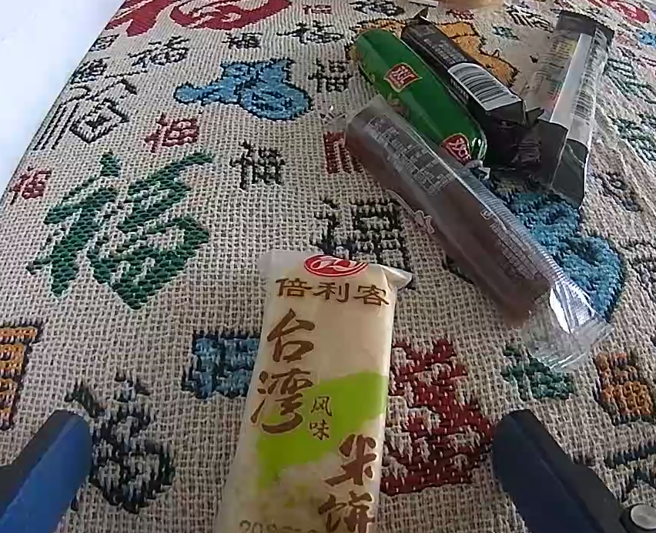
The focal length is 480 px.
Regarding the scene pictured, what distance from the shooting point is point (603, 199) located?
0.561 feet

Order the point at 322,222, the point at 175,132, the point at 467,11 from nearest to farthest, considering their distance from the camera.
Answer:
the point at 322,222 → the point at 175,132 → the point at 467,11

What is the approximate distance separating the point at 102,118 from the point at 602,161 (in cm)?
22.5

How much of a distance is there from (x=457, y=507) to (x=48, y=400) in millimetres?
109

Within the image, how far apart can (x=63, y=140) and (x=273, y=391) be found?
15.1cm

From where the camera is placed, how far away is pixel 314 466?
8.9cm

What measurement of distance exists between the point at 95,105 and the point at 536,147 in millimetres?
187

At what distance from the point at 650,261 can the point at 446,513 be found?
126 millimetres

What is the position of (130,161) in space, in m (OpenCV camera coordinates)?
(-0.075, -0.041, 0.167)

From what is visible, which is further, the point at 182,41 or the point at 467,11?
the point at 467,11

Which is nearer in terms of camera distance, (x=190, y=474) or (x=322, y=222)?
(x=190, y=474)

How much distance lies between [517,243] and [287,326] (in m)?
0.072

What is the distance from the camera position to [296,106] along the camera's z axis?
0.193m

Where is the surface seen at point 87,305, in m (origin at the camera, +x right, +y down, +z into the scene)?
(-0.071, 0.011, 0.128)

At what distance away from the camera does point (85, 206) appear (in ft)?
0.500

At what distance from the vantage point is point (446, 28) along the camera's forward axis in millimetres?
259

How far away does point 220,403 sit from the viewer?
113mm

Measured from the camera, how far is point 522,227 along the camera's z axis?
0.445 ft

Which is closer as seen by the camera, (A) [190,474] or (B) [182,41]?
(A) [190,474]

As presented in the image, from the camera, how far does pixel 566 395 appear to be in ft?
0.388

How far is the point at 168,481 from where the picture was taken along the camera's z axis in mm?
100

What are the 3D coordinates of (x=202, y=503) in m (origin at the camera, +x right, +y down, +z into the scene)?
(-0.028, 0.055, 0.097)

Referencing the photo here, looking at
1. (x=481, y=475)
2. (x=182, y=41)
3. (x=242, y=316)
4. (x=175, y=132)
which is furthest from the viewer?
(x=182, y=41)
